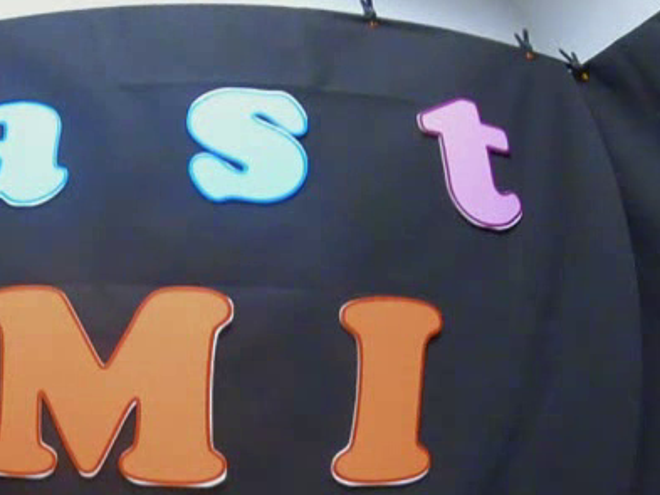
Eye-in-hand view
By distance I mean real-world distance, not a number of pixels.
Query: Please give distance of pixel (514, 62) from pixel (289, 390). No need to be exact.
Result: ~85 cm
Query: please estimate depth for pixel (296, 430)
No need to be exact.
Result: ~69 cm
Query: What's the camera's distance to pixel (289, 390)? No need to be exact.
Result: ~70 cm
Query: Camera distance of pixel (514, 62)? No need to be exact.
Result: ~101 cm
